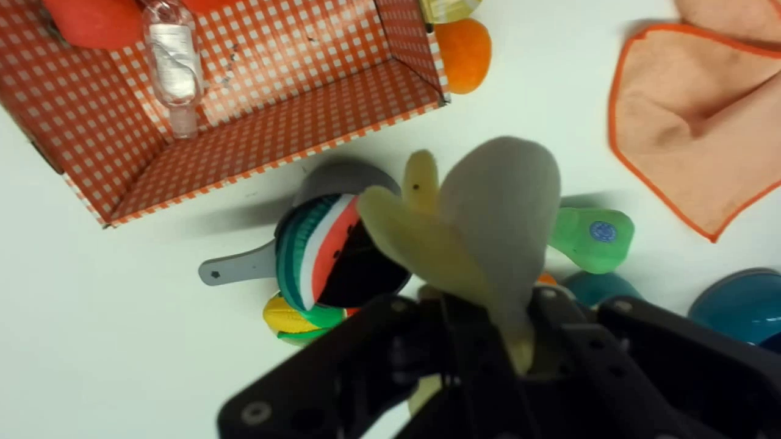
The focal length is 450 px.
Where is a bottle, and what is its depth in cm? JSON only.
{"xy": [176, 66], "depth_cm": 34.6}
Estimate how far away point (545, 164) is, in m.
0.14
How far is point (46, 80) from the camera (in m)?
0.30
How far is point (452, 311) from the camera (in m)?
0.12
